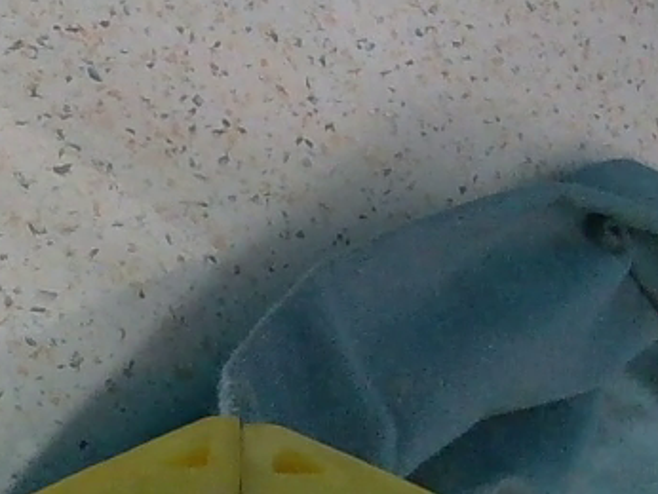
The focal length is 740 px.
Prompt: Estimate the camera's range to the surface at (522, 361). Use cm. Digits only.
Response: 22.1

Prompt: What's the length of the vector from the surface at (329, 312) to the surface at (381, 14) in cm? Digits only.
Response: 9.9

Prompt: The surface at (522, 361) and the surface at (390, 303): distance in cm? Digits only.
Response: 4.6

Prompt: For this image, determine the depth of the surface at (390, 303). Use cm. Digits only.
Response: 20.3

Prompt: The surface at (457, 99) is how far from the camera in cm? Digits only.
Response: 24.7

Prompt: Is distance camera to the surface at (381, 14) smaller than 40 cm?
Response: Yes

